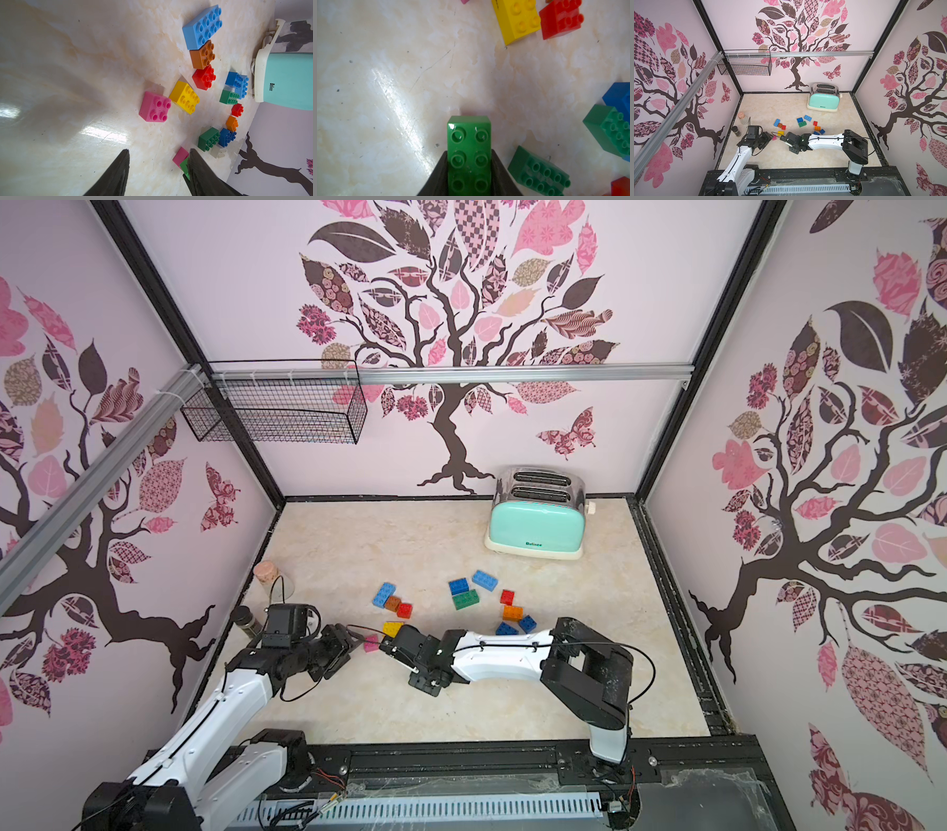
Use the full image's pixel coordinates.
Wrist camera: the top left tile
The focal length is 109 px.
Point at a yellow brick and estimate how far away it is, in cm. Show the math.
Location: (185, 97)
Endpoints: (178, 105), (192, 89)
Apparent size = √((192 − 178)² + (105 − 89)²) = 21 px
Actual size ≈ 3.0 cm
Depth = focal length × actual size / apparent size = 109 × 3.0 / 21 = 15.6 cm
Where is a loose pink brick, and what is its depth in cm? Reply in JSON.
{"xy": [155, 106], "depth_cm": 12.8}
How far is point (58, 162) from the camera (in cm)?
10.0
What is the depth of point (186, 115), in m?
0.207
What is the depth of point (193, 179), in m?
0.083
